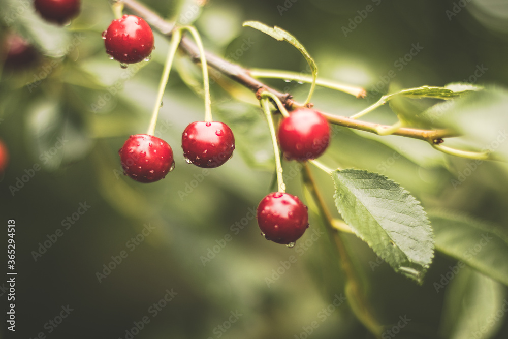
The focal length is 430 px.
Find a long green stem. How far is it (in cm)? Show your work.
Location: (307, 80)
Opposite edges: (250, 69), (366, 92)
Apparent span = √((366 - 250)² + (92 - 69)²) = 118 px
Real span ≈ 4.4 cm
Distance = focal length · real span / apparent span = 430 · 4.4 / 118 = 16.0 cm
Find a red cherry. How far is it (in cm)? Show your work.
Location: (146, 158)
Opposite edges: (118, 151), (174, 165)
Apparent span = √((174 - 118)² + (165 - 151)²) = 58 px
Real span ≈ 1.8 cm
Distance = focal length · real span / apparent span = 430 · 1.8 / 58 = 13.3 cm
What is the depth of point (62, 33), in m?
0.183
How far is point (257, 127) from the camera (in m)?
0.186
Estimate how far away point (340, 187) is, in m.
0.135
